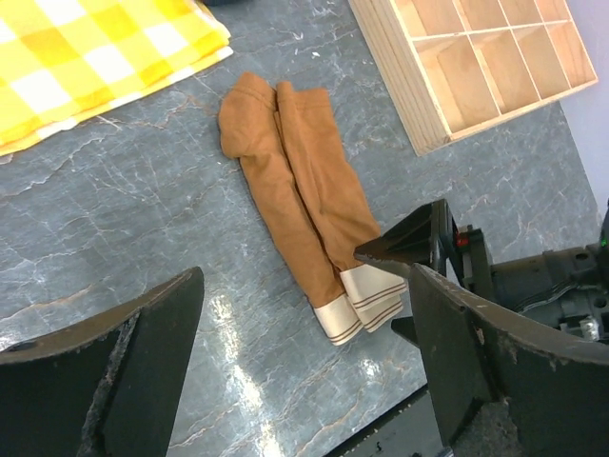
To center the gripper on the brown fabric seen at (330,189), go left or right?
right

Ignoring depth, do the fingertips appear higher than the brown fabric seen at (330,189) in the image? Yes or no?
no

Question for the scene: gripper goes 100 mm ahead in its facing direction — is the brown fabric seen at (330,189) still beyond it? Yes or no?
yes

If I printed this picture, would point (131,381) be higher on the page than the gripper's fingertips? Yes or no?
no

